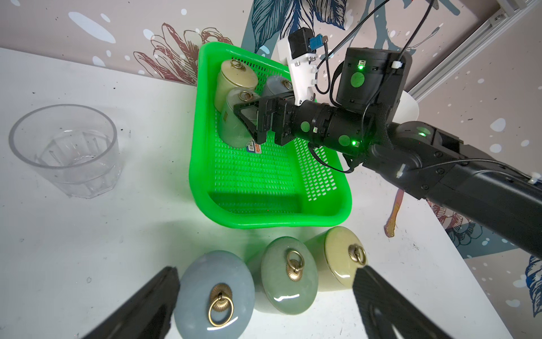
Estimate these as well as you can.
Question: Compute the depth of the surface at x=233, y=30 in camera coordinates. Use a full sentence.
Answer: The z-distance from the camera to the surface at x=233, y=30 is 16.8 inches.

Question: What's the z-distance of the surface at x=485, y=137 from the camera? Use a full sentence.
Answer: The estimated depth of the surface at x=485, y=137 from the camera is 21.9 inches.

Question: Distance from camera: which is greater, the surface at x=125, y=143 or the surface at x=441, y=81? Use a full sentence.
Answer: Of the surface at x=125, y=143 and the surface at x=441, y=81, the one sitting further away is the surface at x=441, y=81.

